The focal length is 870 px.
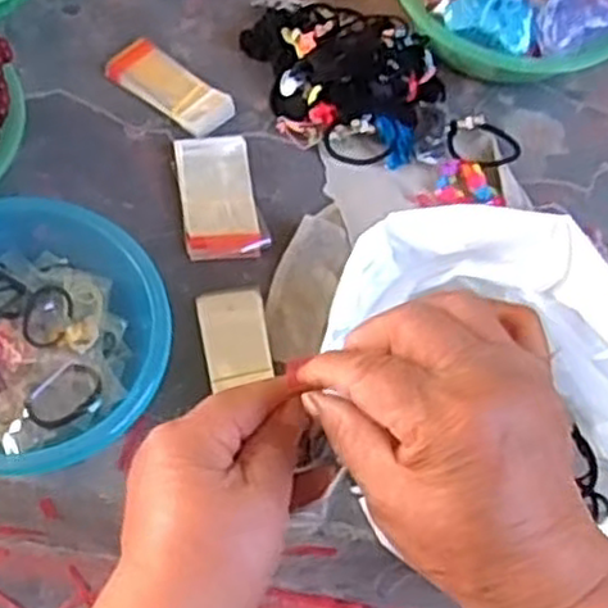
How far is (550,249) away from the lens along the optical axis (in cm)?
64.3

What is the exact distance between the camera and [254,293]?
0.74m

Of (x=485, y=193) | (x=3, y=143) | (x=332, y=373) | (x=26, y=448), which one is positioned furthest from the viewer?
(x=485, y=193)

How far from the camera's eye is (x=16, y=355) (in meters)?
0.65

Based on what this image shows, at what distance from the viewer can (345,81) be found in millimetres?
840

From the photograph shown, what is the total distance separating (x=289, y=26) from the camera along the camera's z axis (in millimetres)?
886

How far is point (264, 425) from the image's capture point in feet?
1.13

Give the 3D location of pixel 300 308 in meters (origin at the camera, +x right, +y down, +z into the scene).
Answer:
(-0.005, 0.004, 0.765)

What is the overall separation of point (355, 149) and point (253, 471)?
1.864 ft

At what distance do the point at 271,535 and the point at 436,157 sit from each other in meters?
0.59

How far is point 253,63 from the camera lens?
0.89 meters

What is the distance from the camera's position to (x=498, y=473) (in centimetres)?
29.7

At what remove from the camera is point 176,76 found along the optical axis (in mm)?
851

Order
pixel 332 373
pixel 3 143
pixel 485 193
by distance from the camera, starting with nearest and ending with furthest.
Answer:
1. pixel 332 373
2. pixel 3 143
3. pixel 485 193

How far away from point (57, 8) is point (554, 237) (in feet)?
1.84

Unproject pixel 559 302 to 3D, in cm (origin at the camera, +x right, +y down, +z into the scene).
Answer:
(17.6, 0.0, 64.9)

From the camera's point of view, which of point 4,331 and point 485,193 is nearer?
point 4,331

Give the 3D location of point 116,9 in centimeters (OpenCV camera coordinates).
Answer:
(-19.6, -30.6, 89.6)

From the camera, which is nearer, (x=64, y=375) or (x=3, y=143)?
(x=64, y=375)

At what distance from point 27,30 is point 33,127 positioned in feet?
0.41

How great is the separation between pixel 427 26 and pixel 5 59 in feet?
1.32

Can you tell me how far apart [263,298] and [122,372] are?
14.3 centimetres
